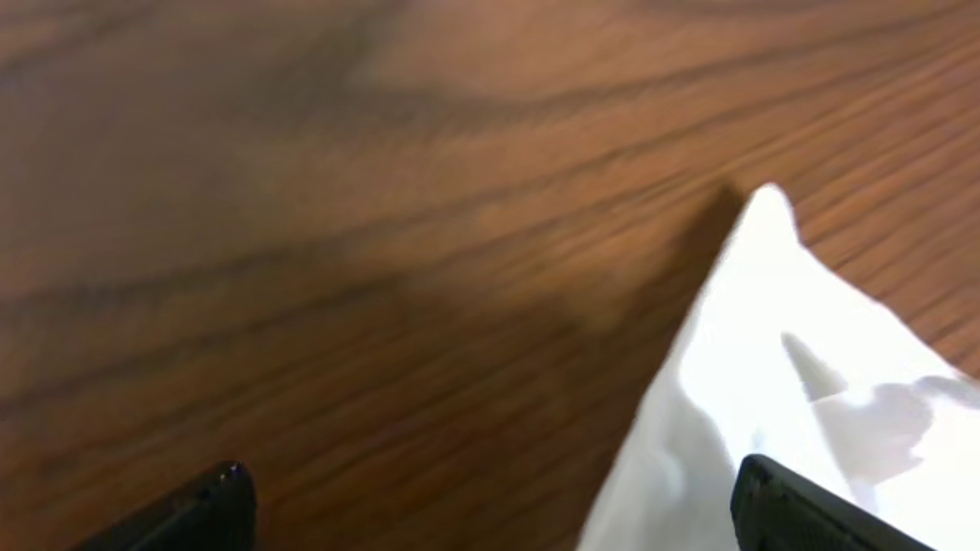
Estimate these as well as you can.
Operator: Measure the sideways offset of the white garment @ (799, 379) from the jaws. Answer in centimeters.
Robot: 7.4 centimeters right or so.
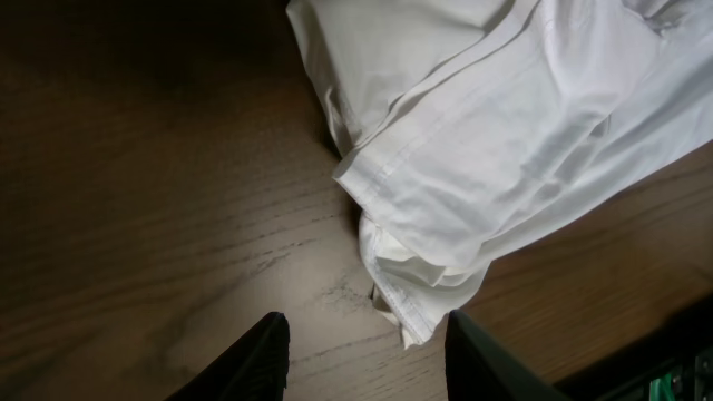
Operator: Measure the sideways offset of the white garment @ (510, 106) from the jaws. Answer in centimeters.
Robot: 8.1 centimeters right or so.
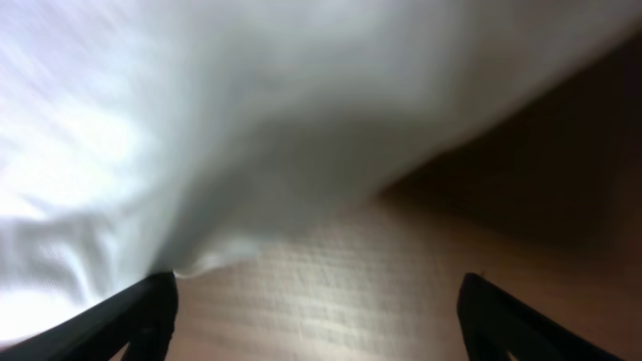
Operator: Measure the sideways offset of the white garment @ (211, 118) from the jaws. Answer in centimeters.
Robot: 4.4 centimeters left or so.
